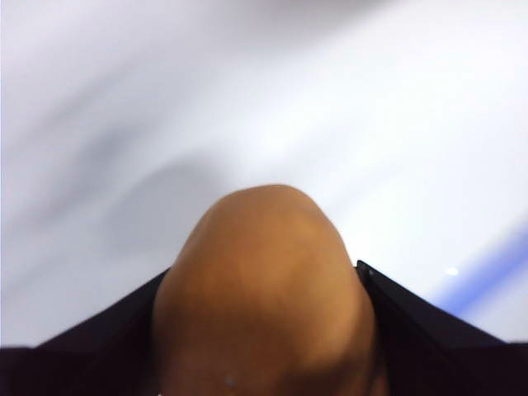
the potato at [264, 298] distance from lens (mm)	79
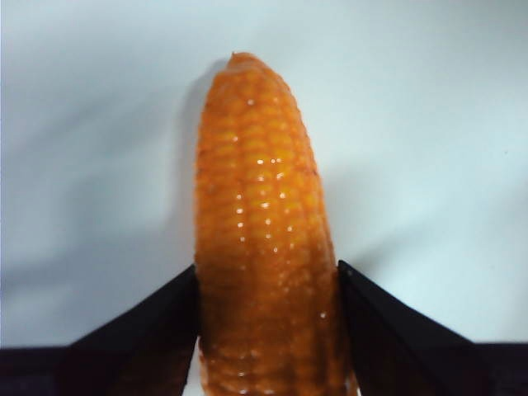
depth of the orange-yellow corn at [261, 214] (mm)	107
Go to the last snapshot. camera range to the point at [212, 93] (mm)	124
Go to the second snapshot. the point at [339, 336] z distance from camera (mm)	108
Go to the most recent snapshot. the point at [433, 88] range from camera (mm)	173
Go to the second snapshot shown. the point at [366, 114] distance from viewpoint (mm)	171
